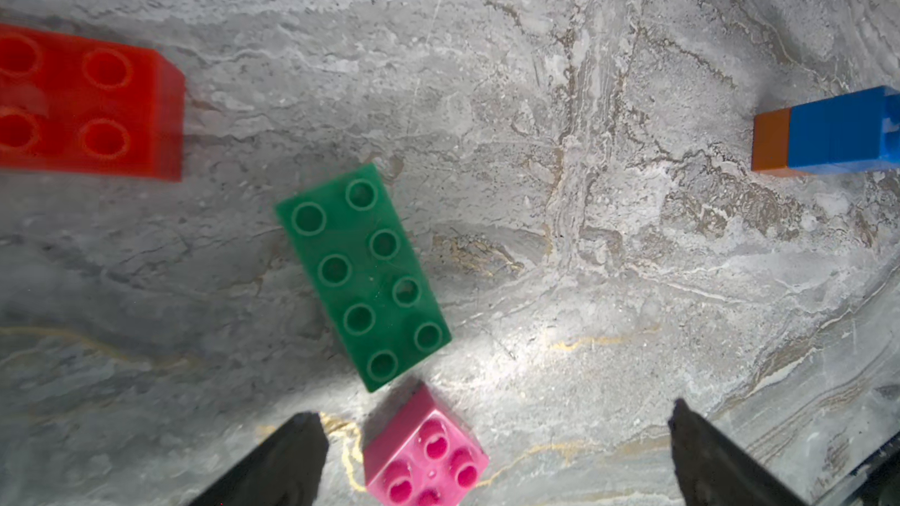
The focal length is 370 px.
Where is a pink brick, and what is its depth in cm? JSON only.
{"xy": [423, 462], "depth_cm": 12.8}
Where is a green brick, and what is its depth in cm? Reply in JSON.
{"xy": [346, 232], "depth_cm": 11.5}
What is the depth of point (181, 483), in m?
0.117
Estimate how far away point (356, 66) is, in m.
0.134
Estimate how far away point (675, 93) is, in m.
0.193
